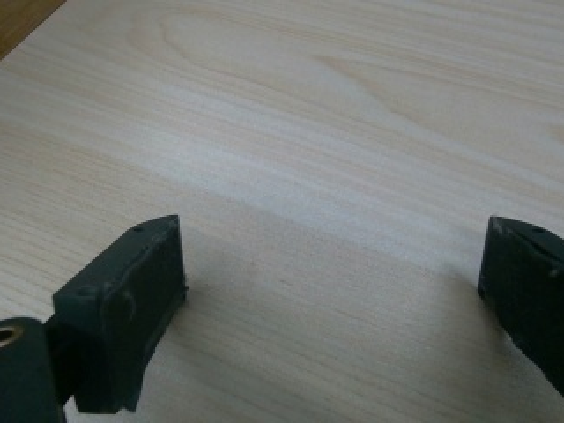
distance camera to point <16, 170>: 0.14m
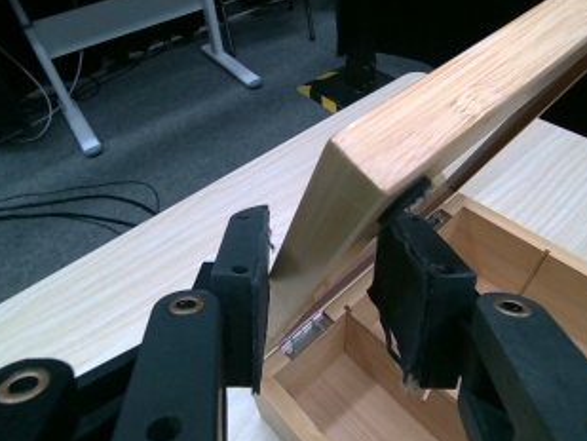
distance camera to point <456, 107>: 0.07m
